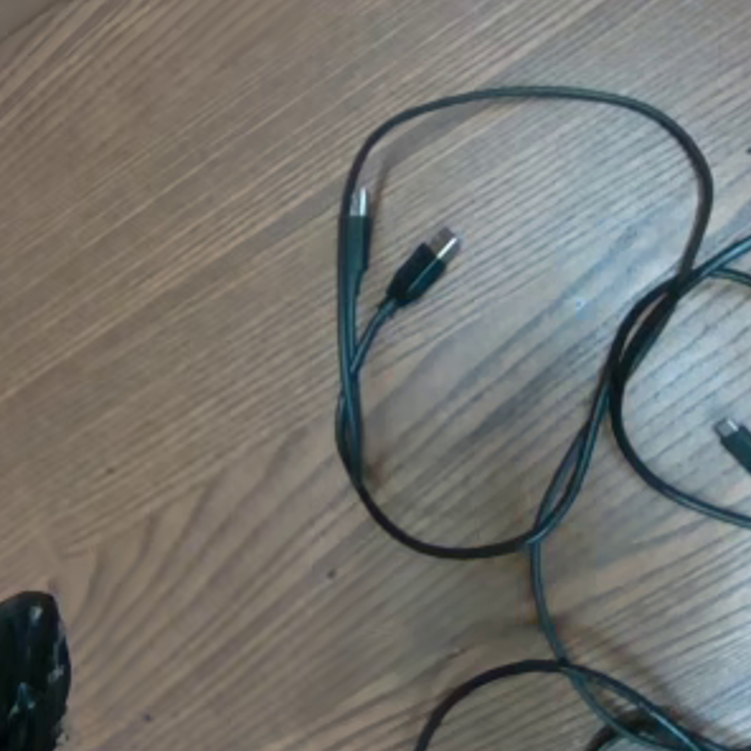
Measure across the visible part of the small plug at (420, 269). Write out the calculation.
Physical span ≈ 4.0 cm
Edge pixels: (396, 300), (451, 233)
Apparent span = sqrt((451 - 396)^2 + (300 - 233)^2) = 87 px
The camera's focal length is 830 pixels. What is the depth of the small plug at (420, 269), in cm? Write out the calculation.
Distance = focal length * physical span / apparent span = 830 * 4.0 / 87 = 38.2 cm
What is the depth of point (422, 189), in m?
0.385
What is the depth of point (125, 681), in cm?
39.1
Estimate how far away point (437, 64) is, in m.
0.388
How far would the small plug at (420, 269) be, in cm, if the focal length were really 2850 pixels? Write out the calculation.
Distance = focal length * physical span / apparent span = 2850 * 4.0 / 87 = 131.0 cm
